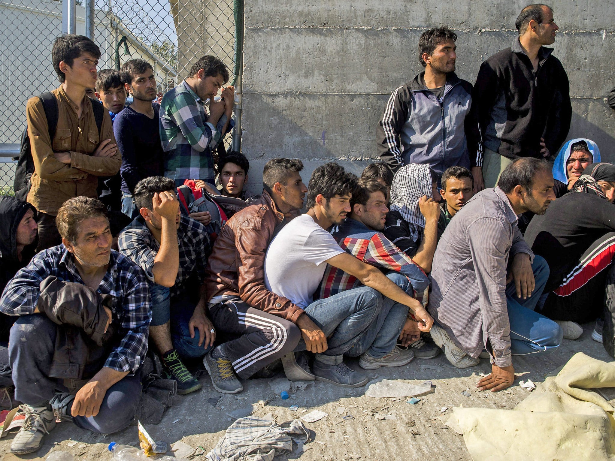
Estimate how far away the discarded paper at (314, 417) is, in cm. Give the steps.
Endpoints: (301, 418), (327, 414)
Actual size ≈ 17.0 cm
Size in the image = √((327 − 301)² + (418 − 414)²) = 26 px
Focal length ≈ 480 px
Depth = focal length × actual size ÷ size in the image = 480 × 17.0 ÷ 26 = 313.8 cm
